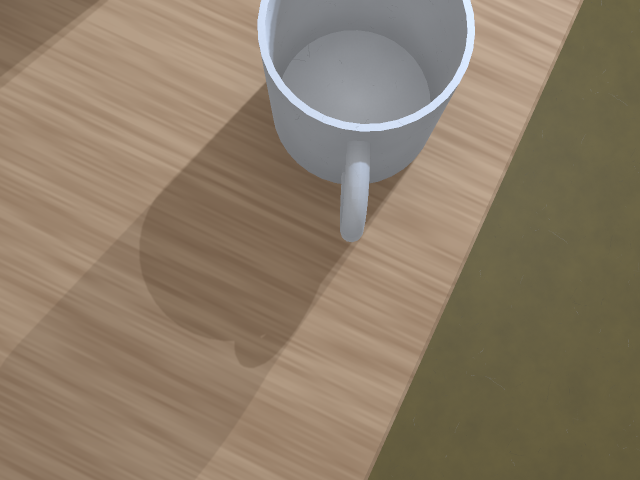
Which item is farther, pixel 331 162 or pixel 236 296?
pixel 236 296

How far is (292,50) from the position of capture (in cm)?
35.7

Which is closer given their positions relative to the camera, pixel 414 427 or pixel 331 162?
pixel 331 162

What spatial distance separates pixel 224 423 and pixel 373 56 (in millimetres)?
202

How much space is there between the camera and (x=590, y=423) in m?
1.24

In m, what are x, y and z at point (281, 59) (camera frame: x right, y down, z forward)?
(-0.019, -0.089, 0.346)

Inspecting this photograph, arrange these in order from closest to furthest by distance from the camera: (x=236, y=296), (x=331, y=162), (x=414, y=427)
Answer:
(x=331, y=162) → (x=236, y=296) → (x=414, y=427)

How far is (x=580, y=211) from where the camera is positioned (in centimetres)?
129.6

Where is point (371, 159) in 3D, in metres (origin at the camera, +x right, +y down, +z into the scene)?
(0.023, -0.036, 0.312)

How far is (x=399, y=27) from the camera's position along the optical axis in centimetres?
35.2

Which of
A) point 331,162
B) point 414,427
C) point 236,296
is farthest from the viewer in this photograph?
point 414,427

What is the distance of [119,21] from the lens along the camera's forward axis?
37.4 cm

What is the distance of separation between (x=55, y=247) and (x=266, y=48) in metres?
0.16

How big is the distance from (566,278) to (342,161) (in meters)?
1.06

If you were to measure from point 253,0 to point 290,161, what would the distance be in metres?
0.09

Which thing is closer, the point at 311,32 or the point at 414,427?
the point at 311,32

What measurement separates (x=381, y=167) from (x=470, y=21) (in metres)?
0.08

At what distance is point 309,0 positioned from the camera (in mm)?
323

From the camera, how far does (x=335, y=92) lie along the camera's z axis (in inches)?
14.37

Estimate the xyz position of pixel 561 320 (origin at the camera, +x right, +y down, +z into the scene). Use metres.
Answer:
(0.437, 0.146, 1.267)

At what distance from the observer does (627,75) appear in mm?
1334

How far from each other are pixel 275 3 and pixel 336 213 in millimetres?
113

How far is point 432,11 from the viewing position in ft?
1.03
